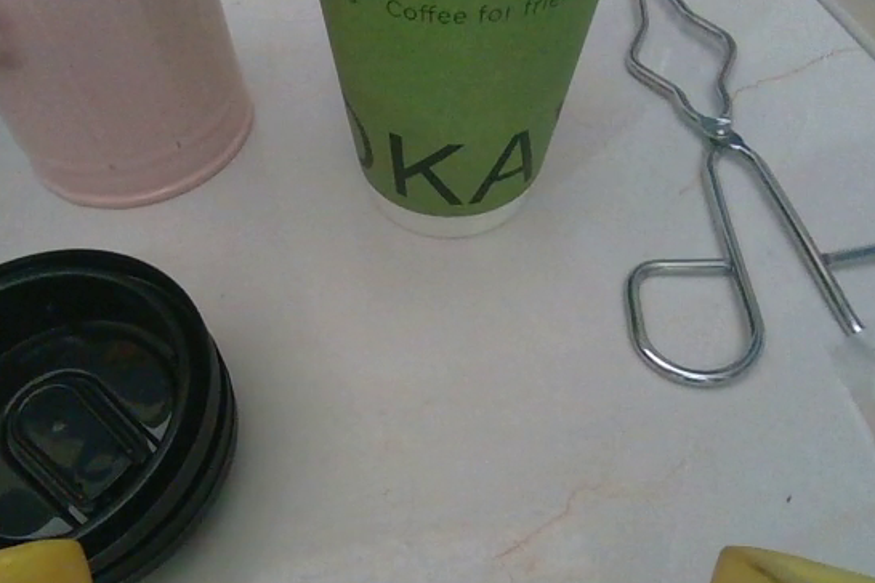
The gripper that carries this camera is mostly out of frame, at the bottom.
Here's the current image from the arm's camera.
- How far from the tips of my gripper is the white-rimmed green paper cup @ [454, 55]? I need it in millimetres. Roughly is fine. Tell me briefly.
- Something like 122 mm.
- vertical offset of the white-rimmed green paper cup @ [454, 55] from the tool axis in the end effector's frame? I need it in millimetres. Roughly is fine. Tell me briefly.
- It's 68 mm up.
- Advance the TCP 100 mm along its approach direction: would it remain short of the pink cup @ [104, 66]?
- Yes
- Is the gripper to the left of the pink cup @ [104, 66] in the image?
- No
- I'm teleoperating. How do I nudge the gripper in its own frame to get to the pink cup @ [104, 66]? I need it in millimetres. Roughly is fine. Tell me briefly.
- Move 91 mm left, 64 mm up and 139 mm forward.
